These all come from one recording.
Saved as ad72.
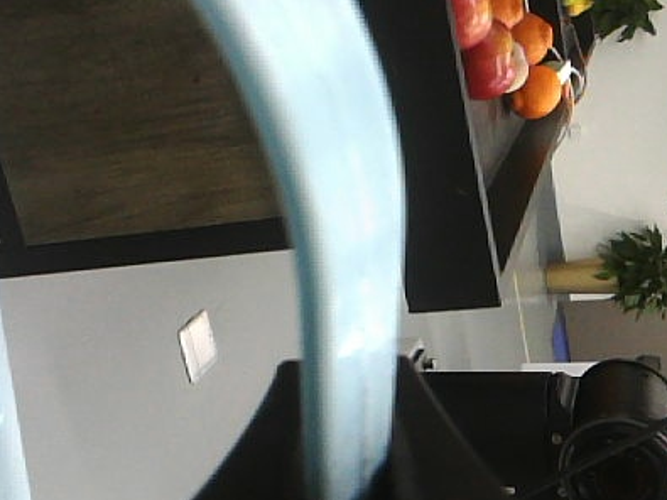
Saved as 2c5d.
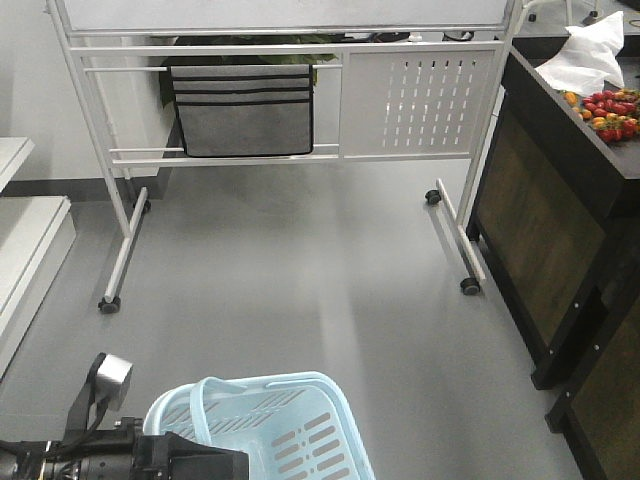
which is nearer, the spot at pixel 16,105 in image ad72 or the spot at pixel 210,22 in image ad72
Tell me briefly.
Should be the spot at pixel 210,22 in image ad72.

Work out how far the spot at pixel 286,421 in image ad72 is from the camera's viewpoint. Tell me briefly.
About 3.8 inches from the camera.

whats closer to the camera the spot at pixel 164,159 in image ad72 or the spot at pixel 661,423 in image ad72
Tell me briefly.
The spot at pixel 661,423 in image ad72 is nearer the lens.

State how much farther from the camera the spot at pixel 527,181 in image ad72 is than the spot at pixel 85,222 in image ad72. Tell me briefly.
My estimate is 6.3 inches.

